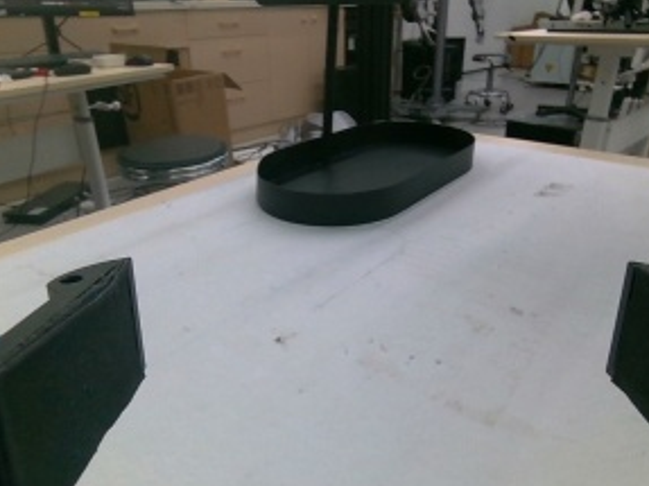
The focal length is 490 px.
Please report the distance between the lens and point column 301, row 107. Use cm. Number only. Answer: 345
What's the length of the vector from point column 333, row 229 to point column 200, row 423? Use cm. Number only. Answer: 22
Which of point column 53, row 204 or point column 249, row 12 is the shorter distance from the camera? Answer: point column 53, row 204
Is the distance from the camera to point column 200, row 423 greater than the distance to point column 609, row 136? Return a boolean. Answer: False
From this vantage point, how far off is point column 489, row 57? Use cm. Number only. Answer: 423
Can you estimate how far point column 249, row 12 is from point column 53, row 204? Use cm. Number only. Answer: 161
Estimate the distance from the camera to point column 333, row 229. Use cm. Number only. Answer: 42
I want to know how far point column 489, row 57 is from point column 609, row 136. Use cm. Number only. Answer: 247
